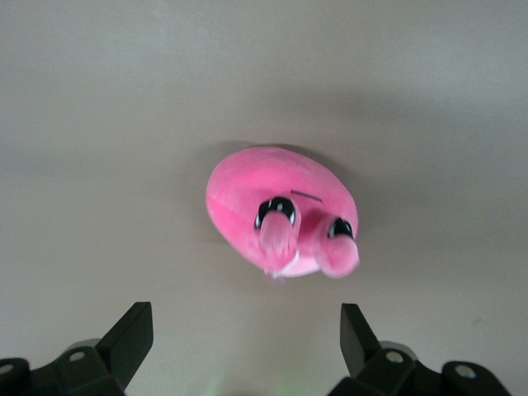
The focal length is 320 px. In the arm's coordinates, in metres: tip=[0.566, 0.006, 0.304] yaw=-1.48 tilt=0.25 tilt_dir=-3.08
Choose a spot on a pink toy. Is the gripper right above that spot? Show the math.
Pink toy: at (277, 205)
Going straight down, the gripper lands at: (256, 211)
Offset right in the picture ≈ 0.020 m
Offset up in the picture ≈ 0.008 m
Picture right, in the arm's axes = (cos(yaw), sin(yaw)) = (cos(-1.48), sin(-1.48)) = (0.091, -0.996)
Picture up, in the arm's axes = (-sin(yaw), cos(yaw)) = (0.996, 0.091)
Move = offset right × picture right + offset up × picture up = 0.020 × (0.091, -0.996) + 0.008 × (0.996, 0.091) = (0.010, -0.019) m
Goal = tip + move = (0.566, 0.006) + (0.010, -0.019) = (0.576, -0.013) m
Distance to move = √(0.010² + (-0.019)²) = 0.021 m
Lined up (within 0.02 m)? 0.021 ≥ 0.02, so no
